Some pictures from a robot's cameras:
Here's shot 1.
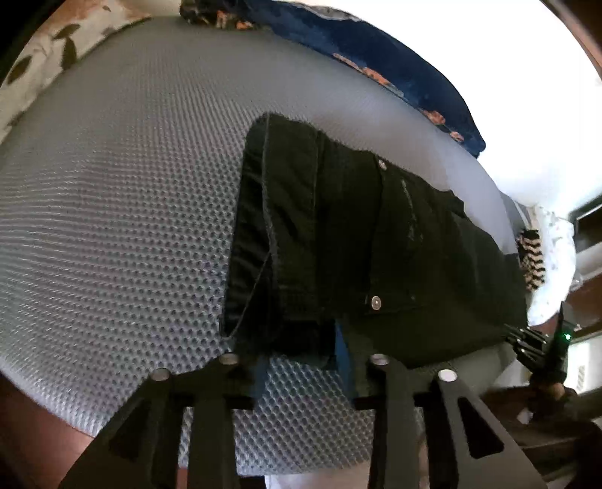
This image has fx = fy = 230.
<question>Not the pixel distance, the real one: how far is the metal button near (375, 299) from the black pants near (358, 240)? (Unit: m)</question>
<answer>The direct distance between the metal button near (375, 299) and the black pants near (358, 240) works out to 0.043 metres.</answer>
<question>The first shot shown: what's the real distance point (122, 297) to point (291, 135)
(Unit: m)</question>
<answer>The vector from point (122, 297) to point (291, 135) has a length of 0.148 metres.</answer>
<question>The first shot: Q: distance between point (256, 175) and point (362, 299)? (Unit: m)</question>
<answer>Taking depth into account, point (256, 175) and point (362, 299) are 0.108 metres apart.</answer>
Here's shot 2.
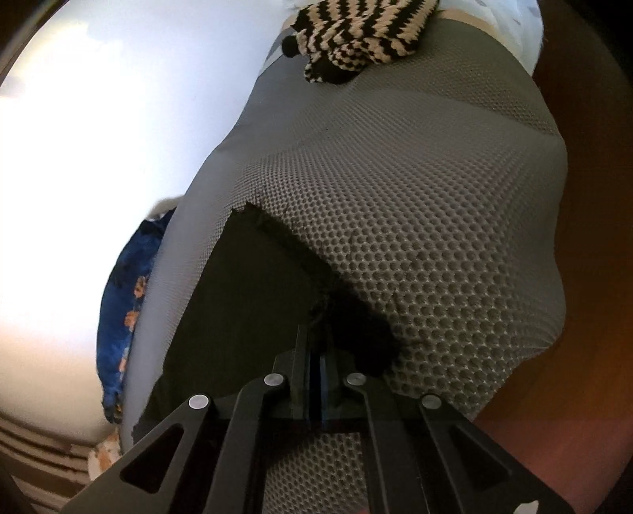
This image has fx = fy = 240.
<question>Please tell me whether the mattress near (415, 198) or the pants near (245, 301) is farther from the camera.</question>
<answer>As for the mattress near (415, 198) and the pants near (245, 301), the farther away is the pants.</answer>
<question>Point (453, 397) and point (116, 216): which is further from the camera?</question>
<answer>For point (453, 397) versus point (116, 216), the deeper object is point (116, 216).</answer>
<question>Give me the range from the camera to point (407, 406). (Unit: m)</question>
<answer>The range from the camera to point (407, 406) is 0.067 metres.</answer>
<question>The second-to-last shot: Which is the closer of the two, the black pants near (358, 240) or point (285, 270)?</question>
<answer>The nearer to the camera, of the black pants near (358, 240) and point (285, 270), is point (285, 270).</answer>
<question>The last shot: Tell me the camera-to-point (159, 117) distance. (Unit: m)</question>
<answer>The range from the camera to point (159, 117) is 0.403 metres.</answer>
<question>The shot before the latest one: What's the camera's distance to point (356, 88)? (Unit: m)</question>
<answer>From the lens, point (356, 88) is about 0.322 metres away.</answer>
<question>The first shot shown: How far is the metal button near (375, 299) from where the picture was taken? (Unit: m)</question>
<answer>The metal button near (375, 299) has a depth from the camera of 0.156 metres.</answer>
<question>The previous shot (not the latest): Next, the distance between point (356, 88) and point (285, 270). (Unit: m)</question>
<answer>A string stretched from point (356, 88) to point (285, 270) would measure 0.379 metres.</answer>
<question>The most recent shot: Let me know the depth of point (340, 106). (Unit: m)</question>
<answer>The range from the camera to point (340, 106) is 0.269 metres.</answer>
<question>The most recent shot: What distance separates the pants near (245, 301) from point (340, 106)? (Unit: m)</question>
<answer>As the crow flies, the pants near (245, 301) to point (340, 106) is 0.268 metres.</answer>
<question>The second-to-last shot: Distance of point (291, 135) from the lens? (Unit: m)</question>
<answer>Measured from the camera, point (291, 135) is 0.131 metres away.</answer>
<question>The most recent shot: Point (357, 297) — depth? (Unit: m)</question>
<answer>In camera coordinates, point (357, 297) has a depth of 0.130 metres.</answer>
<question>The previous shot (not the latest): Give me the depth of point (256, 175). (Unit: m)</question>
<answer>From the lens, point (256, 175) is about 0.143 metres away.</answer>
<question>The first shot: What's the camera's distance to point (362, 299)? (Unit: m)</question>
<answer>Along the camera's viewing axis, point (362, 299) is 0.152 metres out.</answer>
